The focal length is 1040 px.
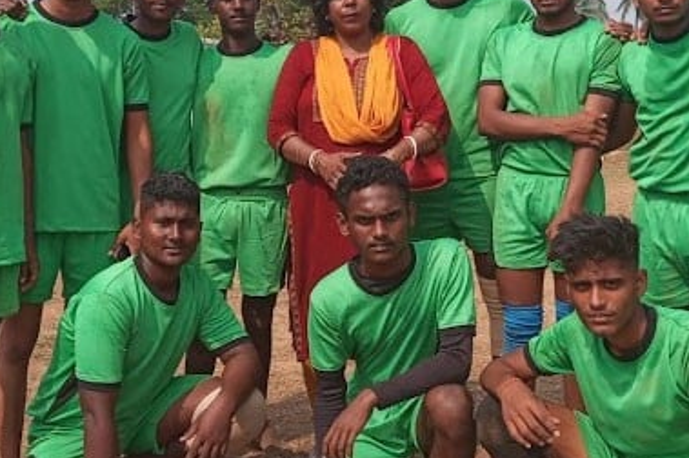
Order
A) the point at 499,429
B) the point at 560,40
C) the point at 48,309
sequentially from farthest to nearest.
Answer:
the point at 48,309
the point at 560,40
the point at 499,429

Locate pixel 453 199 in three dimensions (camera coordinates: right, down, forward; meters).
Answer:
(0.44, -0.12, 4.18)

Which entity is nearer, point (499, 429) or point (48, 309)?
point (499, 429)

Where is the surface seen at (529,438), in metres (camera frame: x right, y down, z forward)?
(0.54, 0.61, 3.07)

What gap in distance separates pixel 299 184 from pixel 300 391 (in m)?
1.84

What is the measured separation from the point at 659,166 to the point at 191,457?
1865 millimetres

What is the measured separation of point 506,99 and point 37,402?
2033 mm

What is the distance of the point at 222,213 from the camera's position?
4.26 m

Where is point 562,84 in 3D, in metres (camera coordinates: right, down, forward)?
(0.80, -0.53, 3.81)

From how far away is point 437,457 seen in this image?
10.9ft

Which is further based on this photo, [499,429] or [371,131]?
[371,131]

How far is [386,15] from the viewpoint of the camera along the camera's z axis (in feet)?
13.7

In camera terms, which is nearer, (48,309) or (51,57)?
(51,57)

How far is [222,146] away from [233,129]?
0.27ft

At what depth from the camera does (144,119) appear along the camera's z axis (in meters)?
3.93

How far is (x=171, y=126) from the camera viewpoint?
13.7 ft

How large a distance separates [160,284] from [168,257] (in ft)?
0.51

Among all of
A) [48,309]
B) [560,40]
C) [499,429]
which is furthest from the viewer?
[48,309]

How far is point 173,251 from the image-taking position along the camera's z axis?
11.1 ft

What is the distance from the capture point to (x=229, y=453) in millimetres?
4016

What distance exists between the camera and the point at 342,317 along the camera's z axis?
11.2ft

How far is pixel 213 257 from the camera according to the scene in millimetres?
4290

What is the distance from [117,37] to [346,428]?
169 cm
